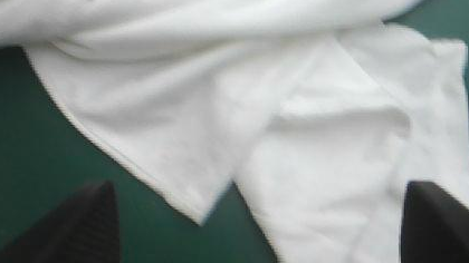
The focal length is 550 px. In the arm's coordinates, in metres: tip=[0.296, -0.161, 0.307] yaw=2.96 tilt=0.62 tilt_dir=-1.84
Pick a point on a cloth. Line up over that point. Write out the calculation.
Cloth: at (219, 51)
Spot straight below the gripper: (241, 220)
Error right in the image ≈ -0.012 m
Error up in the image ≈ 0.105 m
Image right, in the arm's axes = (cos(yaw), sin(yaw)) = (cos(2.96), sin(2.96)) = (-0.984, 0.181)
Image up, in the arm's axes = (-sin(yaw), cos(yaw)) = (-0.181, -0.984)
Move = error right * image right + error up * image up = -0.012 * (-0.984, 0.181) + 0.105 * (-0.181, -0.984) = (-0.007, -0.105) m
Goal = tip + move = (0.296, -0.161) + (-0.007, -0.105) = (0.289, -0.266) m
Distance to move = sqrt((-0.007)^2 + (-0.105)^2) = 0.105 m
Already lined up (within 0.02 m)? 0.105 >= 0.02, so no
